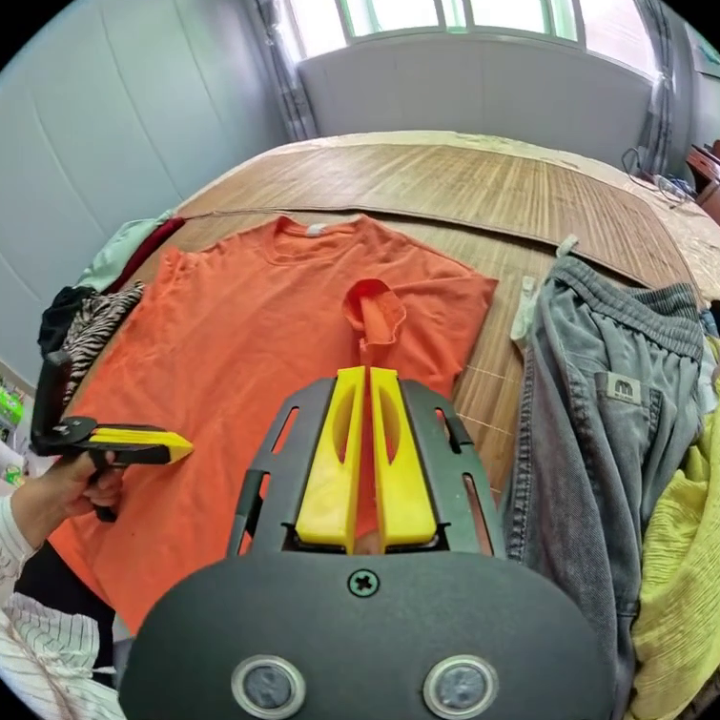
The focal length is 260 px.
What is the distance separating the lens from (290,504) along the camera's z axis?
0.205 feet

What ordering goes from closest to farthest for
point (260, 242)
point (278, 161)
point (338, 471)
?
point (338, 471)
point (260, 242)
point (278, 161)

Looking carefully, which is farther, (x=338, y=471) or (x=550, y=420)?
(x=550, y=420)

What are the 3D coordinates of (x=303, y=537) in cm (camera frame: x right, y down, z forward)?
(-1.4, 4.4, 5.6)

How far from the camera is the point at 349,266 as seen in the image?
37.1 cm

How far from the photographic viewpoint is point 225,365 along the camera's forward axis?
12.22 inches

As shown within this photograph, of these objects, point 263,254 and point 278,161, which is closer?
point 263,254

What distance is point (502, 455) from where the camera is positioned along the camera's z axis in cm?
20.4

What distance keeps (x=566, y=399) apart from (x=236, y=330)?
373 millimetres

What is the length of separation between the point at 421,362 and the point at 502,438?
0.105 m

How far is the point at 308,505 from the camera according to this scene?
63 millimetres

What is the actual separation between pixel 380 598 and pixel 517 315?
0.315 m

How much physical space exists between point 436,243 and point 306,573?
0.420 metres

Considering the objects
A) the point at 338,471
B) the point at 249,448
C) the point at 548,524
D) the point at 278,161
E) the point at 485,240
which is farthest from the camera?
the point at 278,161

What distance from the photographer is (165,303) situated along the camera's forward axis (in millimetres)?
424

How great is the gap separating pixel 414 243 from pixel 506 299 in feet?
0.529

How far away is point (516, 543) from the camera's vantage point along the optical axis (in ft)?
0.445

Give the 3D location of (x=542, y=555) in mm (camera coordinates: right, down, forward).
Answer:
(117, 123, 116)

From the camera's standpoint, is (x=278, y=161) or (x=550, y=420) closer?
(x=550, y=420)

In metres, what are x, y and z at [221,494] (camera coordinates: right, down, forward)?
(-0.139, 0.130, 0.223)

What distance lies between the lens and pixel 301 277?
372 millimetres

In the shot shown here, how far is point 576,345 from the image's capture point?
181mm

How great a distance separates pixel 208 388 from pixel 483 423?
310 millimetres
